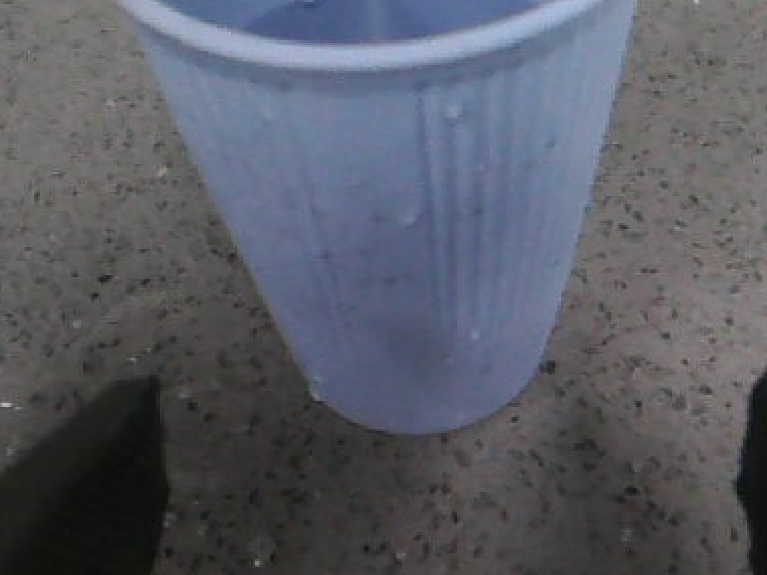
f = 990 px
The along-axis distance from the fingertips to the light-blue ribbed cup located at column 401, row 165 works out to 2.3 centimetres.
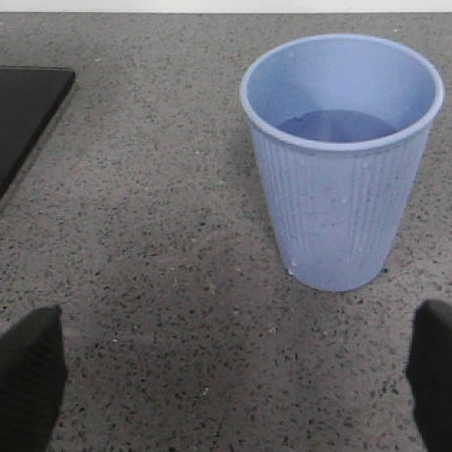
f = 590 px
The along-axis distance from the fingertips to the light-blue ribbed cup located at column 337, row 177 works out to 11.4 centimetres.
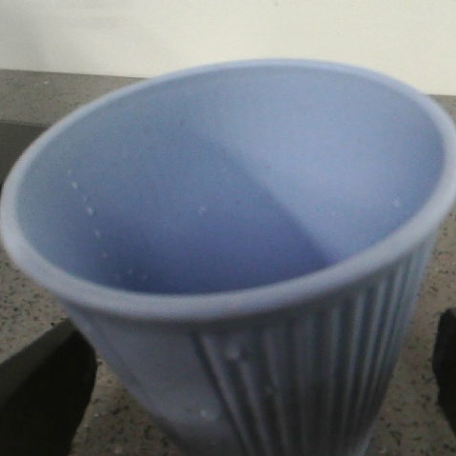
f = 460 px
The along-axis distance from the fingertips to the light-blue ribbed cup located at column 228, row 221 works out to 2.4 centimetres.
